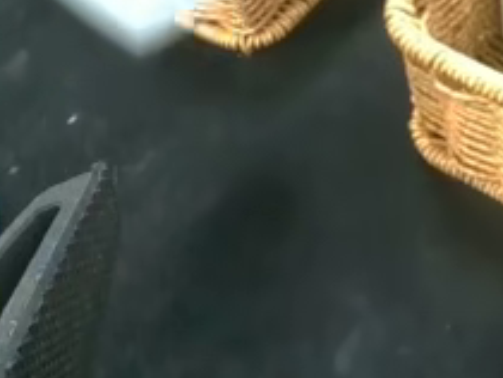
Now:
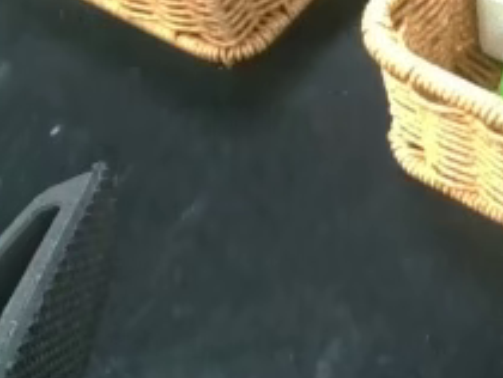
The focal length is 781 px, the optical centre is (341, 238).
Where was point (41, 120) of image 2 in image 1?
[59, 109]
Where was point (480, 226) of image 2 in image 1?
[502, 216]
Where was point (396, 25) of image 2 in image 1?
[419, 11]
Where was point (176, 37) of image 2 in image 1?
[194, 24]
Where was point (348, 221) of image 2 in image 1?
[368, 211]
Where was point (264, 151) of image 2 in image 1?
[283, 141]
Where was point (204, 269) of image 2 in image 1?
[223, 258]
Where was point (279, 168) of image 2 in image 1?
[298, 157]
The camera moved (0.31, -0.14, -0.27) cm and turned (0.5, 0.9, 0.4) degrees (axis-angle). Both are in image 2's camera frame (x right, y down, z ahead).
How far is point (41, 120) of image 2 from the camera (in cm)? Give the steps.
Match in image 1: (59, 109)
Lens distortion: small
Without the rotation = (59, 109) rotated by (-0.5, -0.9, -0.4) degrees = (45, 117)
Disparity in x = 45 - 41 = 4 px, too small to triangulate
Estimated depth ~ 37.9 cm
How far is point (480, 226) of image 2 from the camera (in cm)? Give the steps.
Match in image 1: (502, 216)
Lens distortion: small
Without the rotation = (502, 216) rotated by (-0.5, -0.9, -0.4) degrees = (489, 222)
Disparity in x = 489 - 480 = 9 px, too small to triangulate
Estimated depth ~ 30.1 cm
